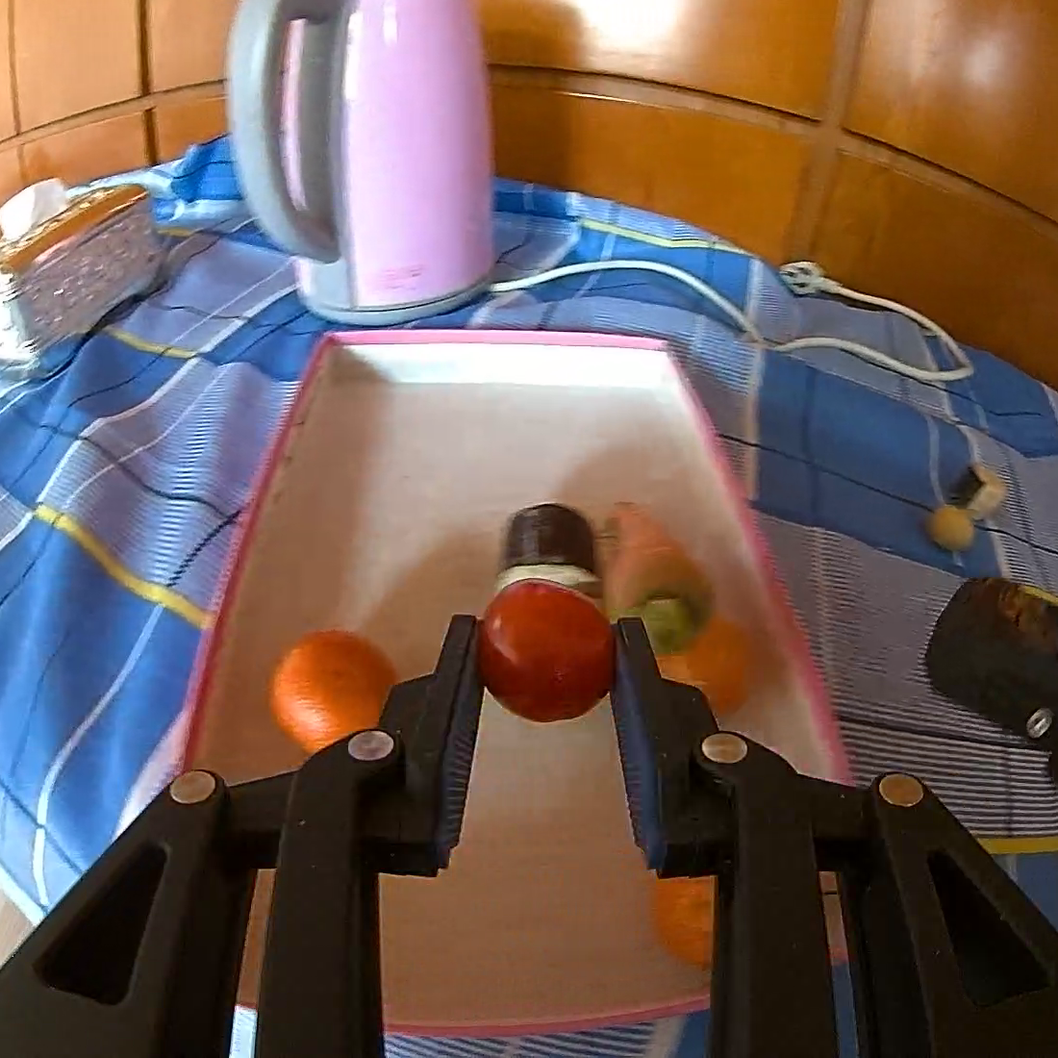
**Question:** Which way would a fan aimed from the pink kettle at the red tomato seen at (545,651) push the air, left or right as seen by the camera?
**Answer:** right

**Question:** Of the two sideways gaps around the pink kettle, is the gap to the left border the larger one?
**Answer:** no

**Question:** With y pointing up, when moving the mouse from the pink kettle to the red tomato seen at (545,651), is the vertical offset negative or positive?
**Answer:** negative

